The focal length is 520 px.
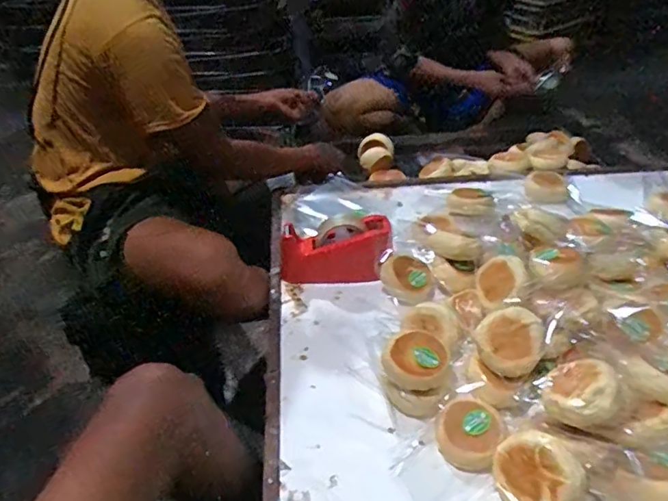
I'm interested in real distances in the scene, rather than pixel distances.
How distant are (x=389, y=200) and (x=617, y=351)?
1.763 ft

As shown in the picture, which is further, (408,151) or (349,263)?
(408,151)

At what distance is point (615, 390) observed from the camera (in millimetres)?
602

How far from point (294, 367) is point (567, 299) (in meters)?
0.416

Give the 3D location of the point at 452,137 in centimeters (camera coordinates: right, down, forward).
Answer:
(34.7, -33.1, 151.9)

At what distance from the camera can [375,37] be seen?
1349 mm

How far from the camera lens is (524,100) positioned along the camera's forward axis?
1.499m

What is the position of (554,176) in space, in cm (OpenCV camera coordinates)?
(49.1, -16.5, 115.5)

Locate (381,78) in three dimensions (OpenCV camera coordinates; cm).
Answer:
(12.9, -46.6, 140.7)

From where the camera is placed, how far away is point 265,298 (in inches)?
34.48

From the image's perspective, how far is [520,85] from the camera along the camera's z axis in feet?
4.825

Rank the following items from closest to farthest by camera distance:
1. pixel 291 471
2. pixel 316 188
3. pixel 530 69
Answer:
1. pixel 291 471
2. pixel 316 188
3. pixel 530 69

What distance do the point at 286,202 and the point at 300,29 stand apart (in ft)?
1.323

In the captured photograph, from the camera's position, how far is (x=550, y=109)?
4.946 feet

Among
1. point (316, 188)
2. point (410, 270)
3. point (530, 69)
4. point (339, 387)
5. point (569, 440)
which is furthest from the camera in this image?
point (530, 69)

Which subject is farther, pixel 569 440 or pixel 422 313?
pixel 422 313

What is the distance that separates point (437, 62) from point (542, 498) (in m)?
1.188

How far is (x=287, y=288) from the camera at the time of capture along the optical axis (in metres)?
0.929

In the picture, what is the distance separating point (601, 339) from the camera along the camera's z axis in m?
0.775

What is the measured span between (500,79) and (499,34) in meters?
0.119

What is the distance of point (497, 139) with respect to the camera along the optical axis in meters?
1.549

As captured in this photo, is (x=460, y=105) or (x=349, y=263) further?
(x=460, y=105)

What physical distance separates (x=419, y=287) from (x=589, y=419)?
0.346 meters
